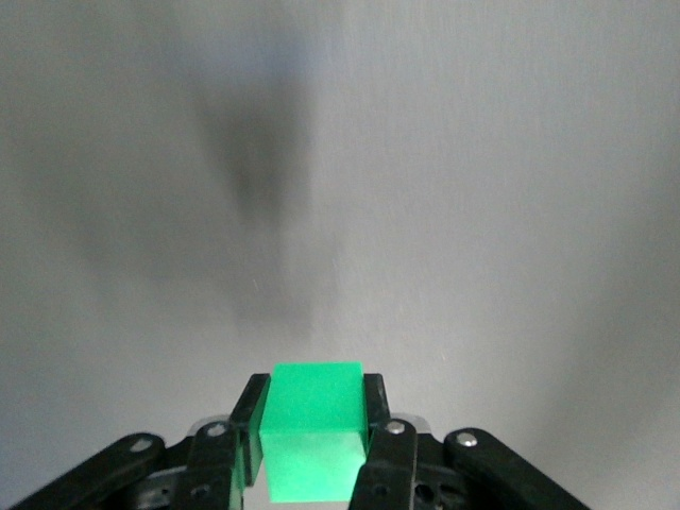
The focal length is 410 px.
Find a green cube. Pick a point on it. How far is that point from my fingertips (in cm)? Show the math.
Where the fingertips would meet: at (317, 415), depth ≈ 16.4 cm
Green cube: at (312, 429), depth ≈ 12.8 cm
Forward = object depth - fingertip depth = 12.8 - 16.4 = -3.6 cm
Right of the fingertips ≈ 0.1 cm
Down from the fingertips ≈ -0.9 cm
Straight-line distance = sqrt(forward^2 + right^2 + down^2) = sqrt((-3.6)^2 + 0.1^2 + (-0.9)^2) = 3.7 cm
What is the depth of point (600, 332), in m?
0.271
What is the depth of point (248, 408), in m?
0.133
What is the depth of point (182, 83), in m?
0.176
